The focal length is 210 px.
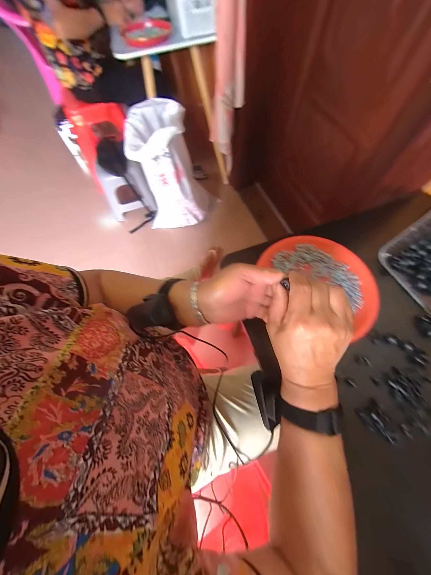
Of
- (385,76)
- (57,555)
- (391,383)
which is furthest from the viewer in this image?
(385,76)

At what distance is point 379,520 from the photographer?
334mm

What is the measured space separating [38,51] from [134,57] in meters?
1.078

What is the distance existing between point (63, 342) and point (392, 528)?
1.780ft

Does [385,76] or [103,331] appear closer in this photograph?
[103,331]

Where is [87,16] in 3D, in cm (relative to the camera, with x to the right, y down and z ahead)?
(-54.1, -114.5, 87.8)

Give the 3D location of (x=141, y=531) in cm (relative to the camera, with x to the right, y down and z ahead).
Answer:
(-5.7, 18.8, 16.1)

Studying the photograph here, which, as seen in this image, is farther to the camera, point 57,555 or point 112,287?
point 112,287

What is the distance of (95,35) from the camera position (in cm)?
95.7

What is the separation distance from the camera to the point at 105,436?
0.626ft

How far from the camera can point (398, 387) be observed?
302mm

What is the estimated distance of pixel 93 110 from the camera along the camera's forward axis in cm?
118.1

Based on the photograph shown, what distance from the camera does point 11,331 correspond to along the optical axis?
177 mm

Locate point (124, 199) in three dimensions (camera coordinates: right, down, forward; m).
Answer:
(-0.584, -0.567, 1.338)

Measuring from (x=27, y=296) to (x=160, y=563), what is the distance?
0.270m

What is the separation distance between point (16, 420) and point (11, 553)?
70mm

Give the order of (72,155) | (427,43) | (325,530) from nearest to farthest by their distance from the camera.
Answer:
(325,530), (427,43), (72,155)

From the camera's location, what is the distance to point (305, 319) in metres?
0.211

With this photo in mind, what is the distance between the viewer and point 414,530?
12.22 inches

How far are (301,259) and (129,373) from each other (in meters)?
0.334

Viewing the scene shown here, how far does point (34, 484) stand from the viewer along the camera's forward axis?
0.462 feet

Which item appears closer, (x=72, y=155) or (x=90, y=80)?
(x=90, y=80)

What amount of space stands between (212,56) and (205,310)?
1369mm
